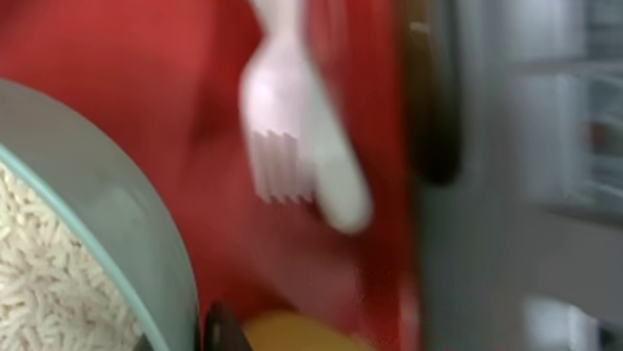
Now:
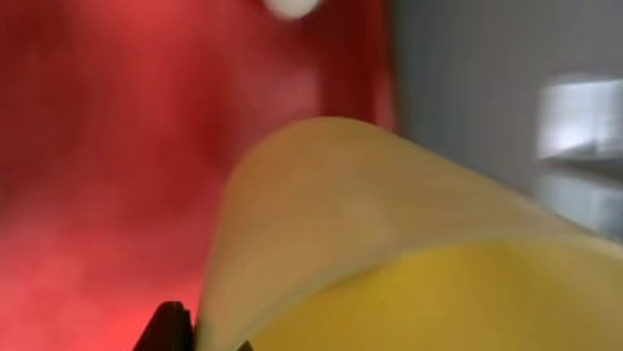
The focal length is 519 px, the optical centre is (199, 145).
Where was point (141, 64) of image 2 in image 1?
[236, 258]
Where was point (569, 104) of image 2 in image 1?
[547, 316]
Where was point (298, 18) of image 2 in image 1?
[347, 234]
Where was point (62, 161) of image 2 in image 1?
hidden
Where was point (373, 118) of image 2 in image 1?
[401, 308]
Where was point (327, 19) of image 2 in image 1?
[368, 233]
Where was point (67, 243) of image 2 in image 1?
out of view
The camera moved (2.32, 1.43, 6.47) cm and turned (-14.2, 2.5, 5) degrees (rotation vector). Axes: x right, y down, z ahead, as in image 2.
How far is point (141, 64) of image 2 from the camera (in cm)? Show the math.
In image 1: (236, 258)
Lens distortion: small
Corrected for the turn = (236, 258) rotated by (14.2, -2.5, -5) degrees = (217, 125)
Shift in x = 217 - 141 = 76 px
Pixels from centre = 217 - 199 = 18 px
Depth = (focal length × move right - pixels from centre × move ahead) / shift = (519 × 2.32 - 18 × 6.47) / 76 = (1204.08 - 116.46) / 76 = 1087.62 / 76 = 14.3 cm
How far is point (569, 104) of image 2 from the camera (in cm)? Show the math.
In image 1: (547, 316)
Lens distortion: small
Corrected for the turn = (547, 316) rotated by (14.2, -2.5, -5) degrees = (509, 152)
Shift in x = 509 - 569 = -60 px
Pixels from centre = 509 - 199 = 310 px
Depth = (focal length × move right - pixels from centre × move ahead) / shift = (519 × 2.32 - 310 × 6.47) / (-60) = (1204.08 - 2005.7) / (-60) = -801.62 / (-60) = 13.4 cm
